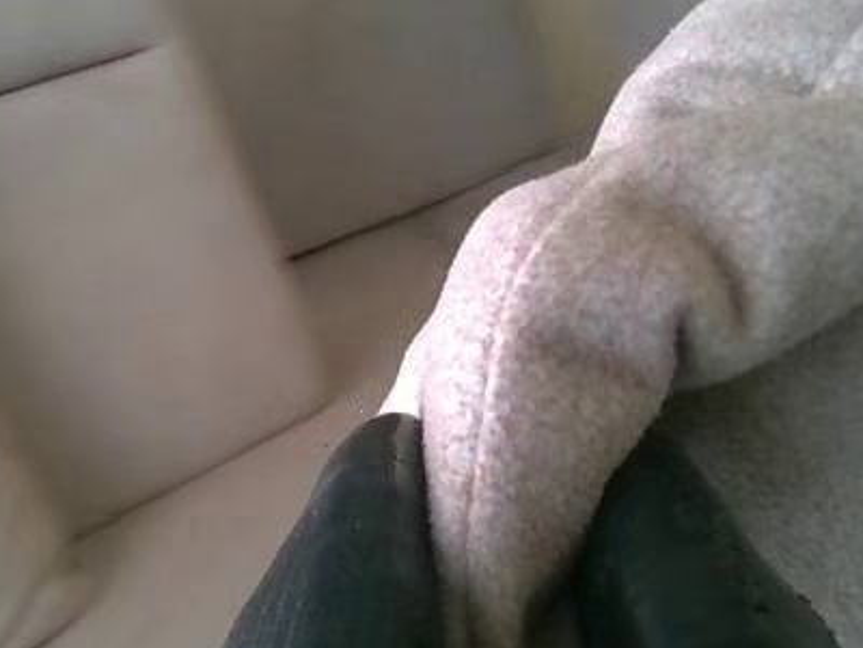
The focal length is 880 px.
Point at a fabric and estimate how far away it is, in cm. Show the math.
Position in the image: (78, 208)
Endpoints: (19, 94), (205, 467)
Apparent size = sqrt((205 - 19)**2 + (467 - 94)**2) = 417 px
Real size ~ 40.4 cm
Distance from the camera = focal length * real size / apparent size = 880 * 40.4 / 417 = 85.3 cm
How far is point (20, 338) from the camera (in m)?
0.815
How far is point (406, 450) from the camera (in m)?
0.077
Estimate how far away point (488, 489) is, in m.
0.066
